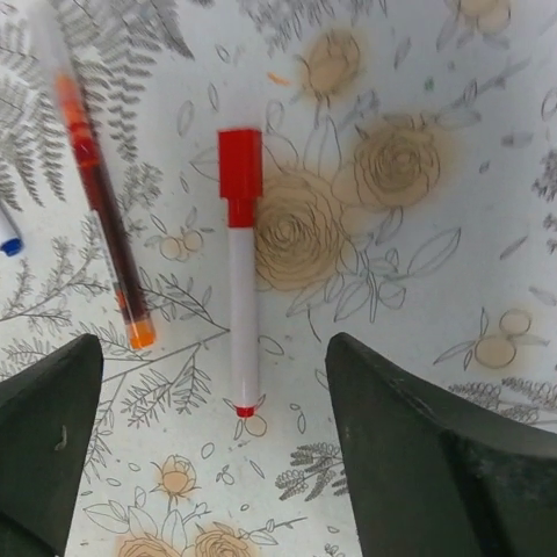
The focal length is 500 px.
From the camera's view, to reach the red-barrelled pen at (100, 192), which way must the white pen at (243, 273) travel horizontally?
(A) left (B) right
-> A
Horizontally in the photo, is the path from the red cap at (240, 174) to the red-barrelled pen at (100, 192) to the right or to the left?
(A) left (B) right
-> A
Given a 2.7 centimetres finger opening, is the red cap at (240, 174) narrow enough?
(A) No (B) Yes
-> B
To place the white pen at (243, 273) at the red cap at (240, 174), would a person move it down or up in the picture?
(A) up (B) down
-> A
